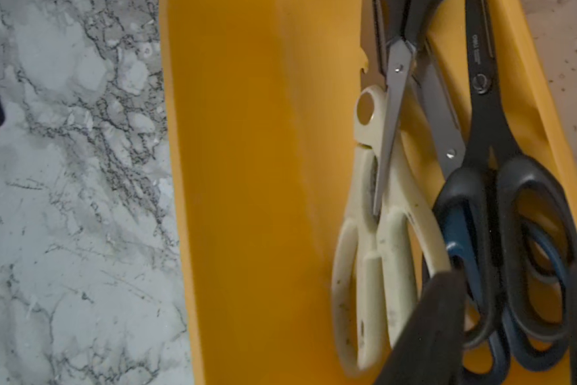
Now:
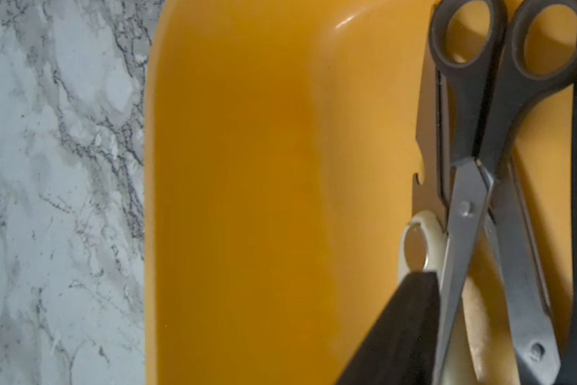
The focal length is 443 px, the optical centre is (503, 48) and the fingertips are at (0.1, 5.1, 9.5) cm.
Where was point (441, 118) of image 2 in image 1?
[377, 23]
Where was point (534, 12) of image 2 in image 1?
out of view
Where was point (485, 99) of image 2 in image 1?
[407, 3]
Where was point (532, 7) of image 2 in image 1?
out of view
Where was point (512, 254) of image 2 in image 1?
[432, 100]
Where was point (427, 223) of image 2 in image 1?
[372, 89]
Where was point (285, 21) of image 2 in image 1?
out of view
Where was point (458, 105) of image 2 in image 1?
[389, 8]
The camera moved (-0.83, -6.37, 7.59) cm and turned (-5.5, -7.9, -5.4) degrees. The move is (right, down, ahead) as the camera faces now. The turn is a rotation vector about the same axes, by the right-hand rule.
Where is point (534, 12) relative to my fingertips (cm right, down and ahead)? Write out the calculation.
In image 1: out of view, so can't triangulate
Depth by eye ~ 15.8 cm
Right of the camera = (x - centre x) * depth / focal length = (534 - 503) * 15.8 / 443 = 1.1 cm
Down from the camera = (y - centre y) * depth / focal length = (12 - 48) * 15.8 / 443 = -1.3 cm
Offset = (right, down, depth) - fingertips = (1.1, -1.3, 15.8) - (0.1, 5.1, 9.5) = (1.0, -6.4, 6.3) cm
If I closed now, would that point be between the fingertips? no
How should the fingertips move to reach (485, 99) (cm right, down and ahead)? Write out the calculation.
In image 1: (407, 3)
Lens distortion: small
With the camera's turn undone = (407, 3) rotated by (5.5, 7.9, 5.4) degrees = (475, -45)
Disparity in y = -45 - 99 = -144 px
Pixels from centre = -45 - 48 = -93 px
Depth = (focal length * move down - pixels from centre * move ahead) / disparity = (443 * (-6.37) - (-93) * 7.59) / (-144) = (-2821.91 - (-705.87)) / (-144) = -2116.04 / (-144) = 14.7 cm
Right of the camera = (x - centre x) * depth / focal length = (485 - 503) * 14.7 / 443 = -0.6 cm
Down from the camera = (y - centre y) * depth / focal length = (99 - 48) * 14.7 / 443 = 1.7 cm
Offset = (right, down, depth) - fingertips = (-0.6, 1.7, 14.7) - (0.1, 5.1, 9.5) = (-0.7, -3.4, 5.2) cm
If I closed now, would that point be between the fingertips? no
